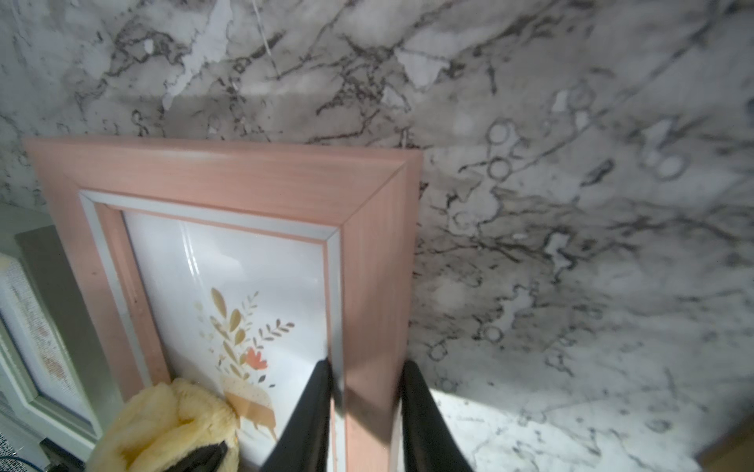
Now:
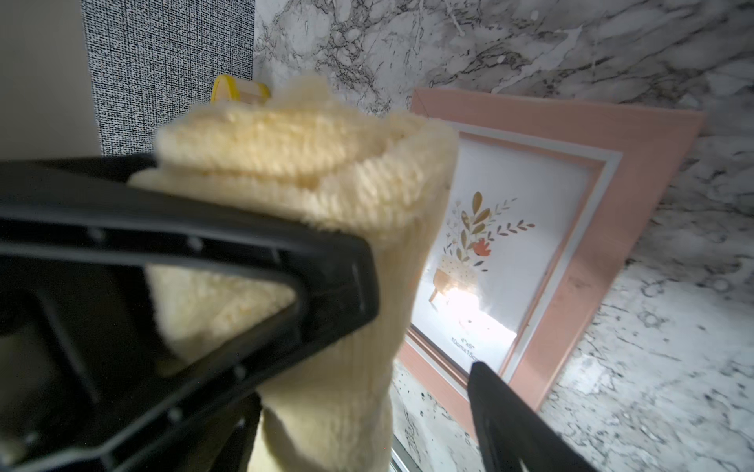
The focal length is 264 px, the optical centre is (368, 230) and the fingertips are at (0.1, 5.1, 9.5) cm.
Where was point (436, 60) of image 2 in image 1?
[63, 55]
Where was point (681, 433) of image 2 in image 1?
out of view
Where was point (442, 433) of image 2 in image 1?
out of view
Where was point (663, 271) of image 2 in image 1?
[440, 330]
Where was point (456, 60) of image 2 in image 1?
[90, 52]
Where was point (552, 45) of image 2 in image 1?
[203, 16]
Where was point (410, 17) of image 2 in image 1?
out of view
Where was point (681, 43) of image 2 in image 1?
[354, 4]
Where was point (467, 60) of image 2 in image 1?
[106, 52]
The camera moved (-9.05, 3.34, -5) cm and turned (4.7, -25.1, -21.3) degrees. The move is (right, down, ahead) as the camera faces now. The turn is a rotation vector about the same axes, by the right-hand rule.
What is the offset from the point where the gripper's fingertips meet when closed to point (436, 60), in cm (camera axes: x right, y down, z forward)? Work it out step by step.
In image 1: (63, 55)
Lens distortion: small
Corrected for the turn = (63, 55) rotated by (-4.7, 25.1, 21.3) degrees = (306, 70)
Parallax in x = 306 - 436 = -130 px
Pixels from centre = 306 - 368 = -62 px
Depth = (focal length * move right - pixels from centre * move ahead) / parallax = (264 * (-9.05) - (-62) * (-5)) / (-130) = (-2389.2 - 310) / (-130) = -2699.2 / (-130) = 20.8 cm
Right of the camera: about 5.3 cm
Down from the camera: about -12.4 cm
Offset = (right, down, depth) - fingertips = (5.3, -12.4, 20.8) - (0.1, 5.1, 9.5) = (5.2, -17.5, 11.3) cm
Between the fingers? no
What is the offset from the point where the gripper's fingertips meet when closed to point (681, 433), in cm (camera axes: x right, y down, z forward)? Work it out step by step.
In image 1: out of view, so can't triangulate
Depth: about 11.9 cm
Right of the camera: about 14.1 cm
Down from the camera: about 8.5 cm
Offset = (right, down, depth) - fingertips = (14.1, 8.5, 11.9) - (0.1, 5.1, 9.5) = (14.0, 3.4, 2.4) cm
Between the fingers? no
